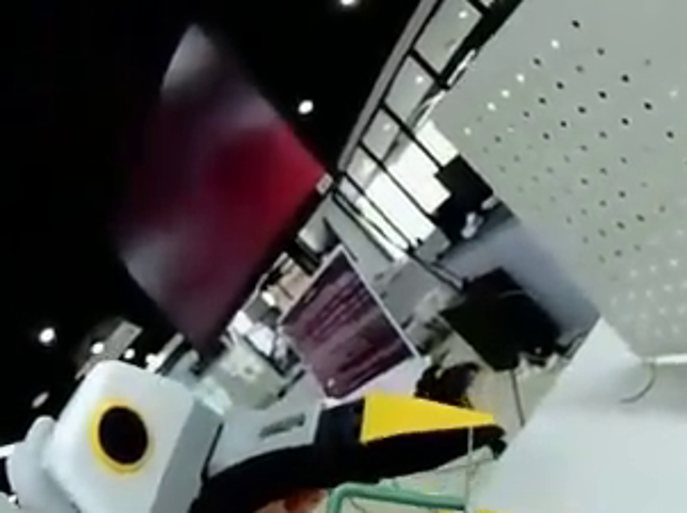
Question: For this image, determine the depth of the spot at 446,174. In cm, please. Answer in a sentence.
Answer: The distance between the lens and the spot at 446,174 is 294 centimetres.

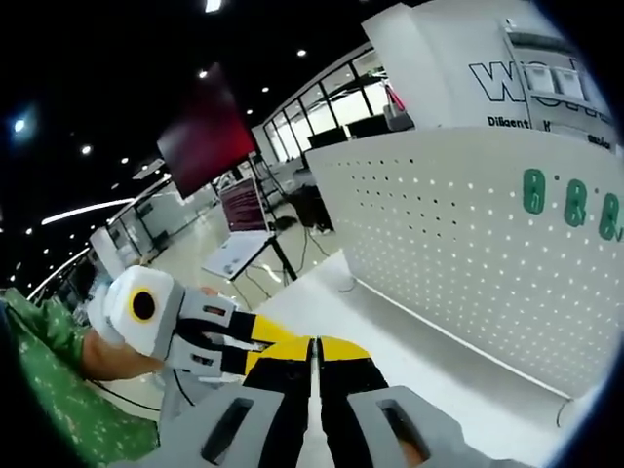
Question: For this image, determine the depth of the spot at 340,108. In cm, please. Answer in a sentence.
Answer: The distance between the lens and the spot at 340,108 is 365 centimetres.

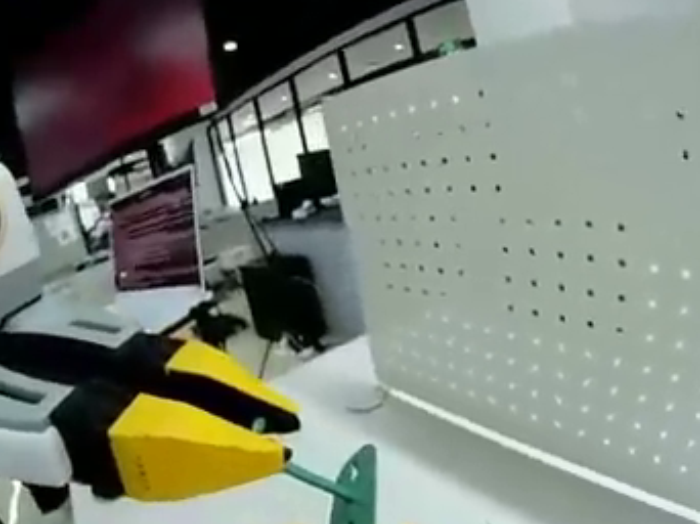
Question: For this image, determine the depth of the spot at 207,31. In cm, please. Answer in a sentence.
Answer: The distance between the lens and the spot at 207,31 is 56 centimetres.

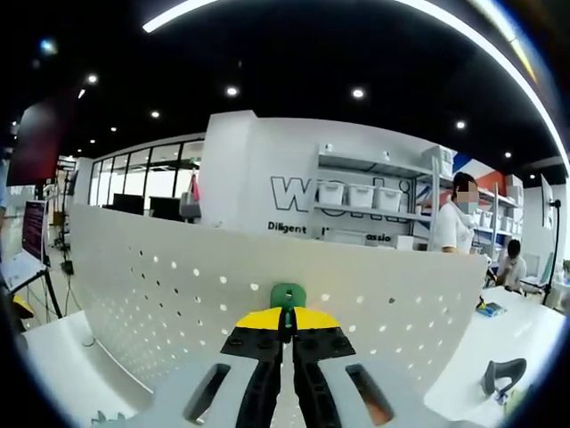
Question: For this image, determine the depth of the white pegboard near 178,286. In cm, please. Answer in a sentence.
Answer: The distance between the lens and the white pegboard near 178,286 is 14 centimetres.

